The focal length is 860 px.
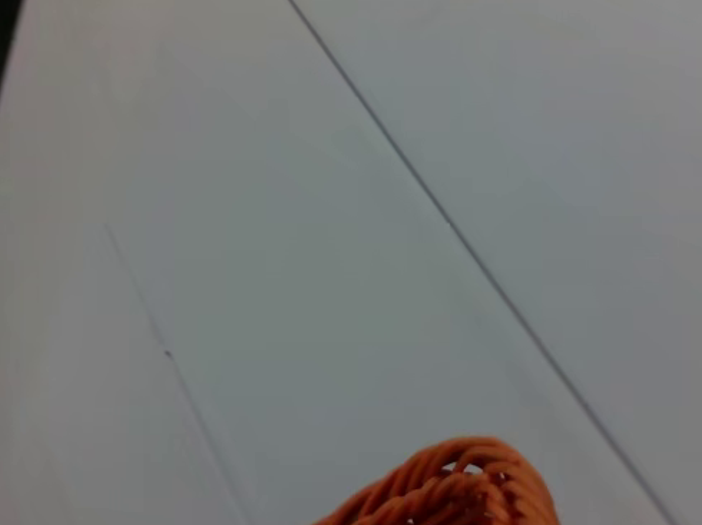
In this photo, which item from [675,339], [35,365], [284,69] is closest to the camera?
[675,339]

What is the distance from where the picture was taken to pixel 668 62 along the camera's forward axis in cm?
50.5

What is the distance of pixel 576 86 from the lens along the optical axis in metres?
0.55

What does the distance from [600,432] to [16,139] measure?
1007mm

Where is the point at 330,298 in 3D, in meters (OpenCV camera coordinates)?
(-0.017, 0.030, 0.720)

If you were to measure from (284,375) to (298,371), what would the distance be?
21 mm

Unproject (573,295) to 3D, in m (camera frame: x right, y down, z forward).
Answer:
(0.142, 0.021, 0.551)

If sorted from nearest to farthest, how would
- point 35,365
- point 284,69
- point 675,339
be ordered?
1. point 675,339
2. point 284,69
3. point 35,365

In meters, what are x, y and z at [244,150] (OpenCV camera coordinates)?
(-0.100, -0.104, 0.819)

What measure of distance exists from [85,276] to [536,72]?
0.69 meters

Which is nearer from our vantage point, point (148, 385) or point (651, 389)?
point (651, 389)

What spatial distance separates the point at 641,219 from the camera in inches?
20.34

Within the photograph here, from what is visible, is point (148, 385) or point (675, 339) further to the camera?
point (148, 385)

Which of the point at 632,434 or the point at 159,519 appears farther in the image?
the point at 159,519

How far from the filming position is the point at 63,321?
3.672 feet

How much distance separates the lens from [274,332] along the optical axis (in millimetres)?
776

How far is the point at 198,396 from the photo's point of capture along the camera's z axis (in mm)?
869

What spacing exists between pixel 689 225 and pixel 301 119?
366mm

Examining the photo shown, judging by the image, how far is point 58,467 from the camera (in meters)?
1.12

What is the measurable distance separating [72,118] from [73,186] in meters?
0.09

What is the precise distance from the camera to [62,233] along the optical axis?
112.9 centimetres

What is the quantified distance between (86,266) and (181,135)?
0.26m

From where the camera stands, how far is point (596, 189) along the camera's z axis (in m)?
0.54
